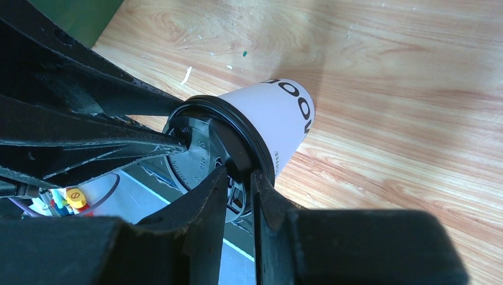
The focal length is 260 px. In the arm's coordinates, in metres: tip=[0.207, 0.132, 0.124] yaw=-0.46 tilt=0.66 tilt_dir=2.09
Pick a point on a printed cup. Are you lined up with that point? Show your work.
Printed cup: pixel (278, 113)
Going straight down, the gripper lands at: (238, 171)
Gap right in the image: about -0.002 m
Gap up in the image: about 0.018 m
Image right, in the arm's axes = (cos(yaw), sin(yaw)) = (cos(-0.46), sin(-0.46)) = (0.896, -0.444)
Image up, in the arm's axes = (-sin(yaw), cos(yaw)) = (0.444, 0.896)
Move = gap right * image right + gap up * image up = -0.002 * (0.896, -0.444) + 0.018 * (0.444, 0.896) = (0.006, 0.017) m
New position = tip + move = (0.207, 0.132) + (0.006, 0.017) = (0.213, 0.149) m
Distance to move = sqrt(0.006^2 + 0.017^2) = 0.018 m
Lined up (within 0.02 m)? 0.018 < 0.02, so yes
